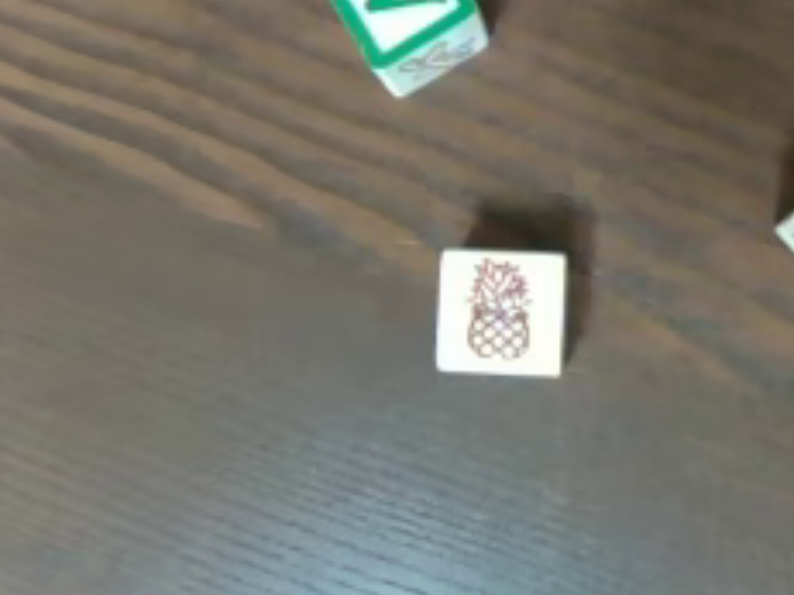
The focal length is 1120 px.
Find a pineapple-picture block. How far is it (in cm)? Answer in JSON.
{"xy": [503, 287], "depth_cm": 27.0}
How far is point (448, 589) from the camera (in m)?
0.298
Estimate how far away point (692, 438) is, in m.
0.297
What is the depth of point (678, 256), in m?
0.299
